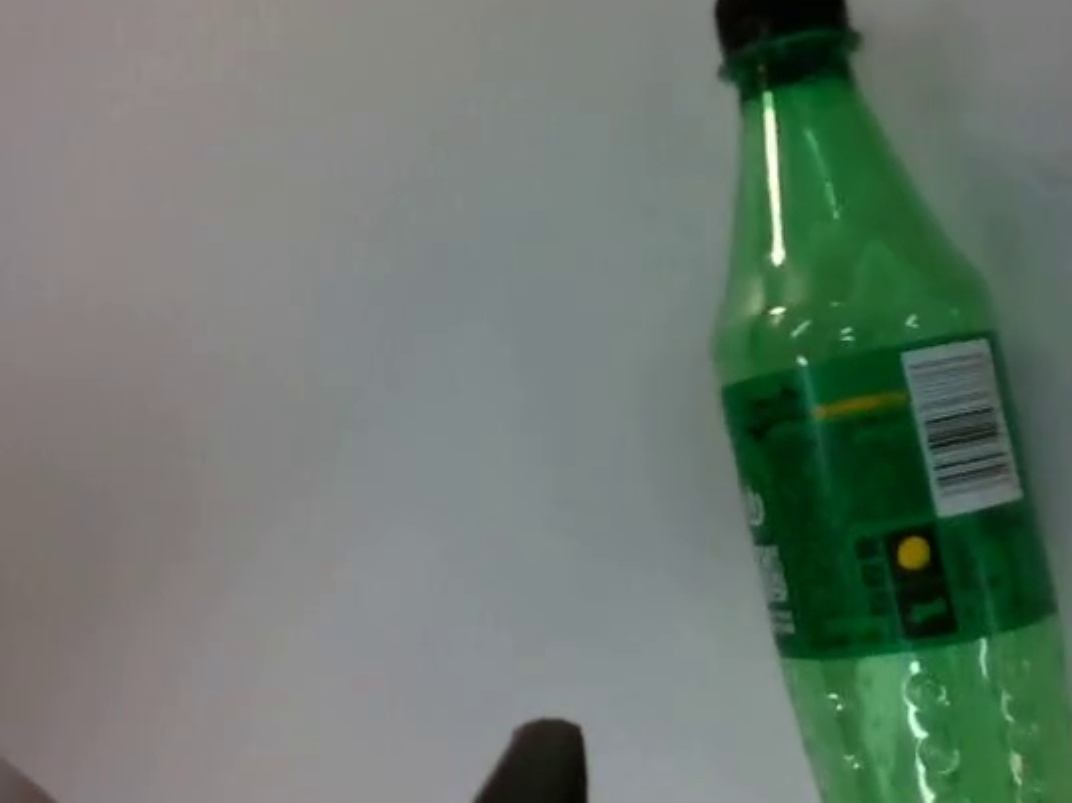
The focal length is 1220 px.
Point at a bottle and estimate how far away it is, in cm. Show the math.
Location: (866, 395)
Opposite edges: (744, 485), (1016, 425)
Apparent span = √((1016 - 744)² + (485 - 425)²) = 279 px
True span ≈ 5.7 cm
Distance from the camera = focal length · true span / apparent span = 1220 · 5.7 / 279 = 24.9 cm
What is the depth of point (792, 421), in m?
0.25
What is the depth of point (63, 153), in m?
0.34
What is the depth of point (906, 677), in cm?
24.3
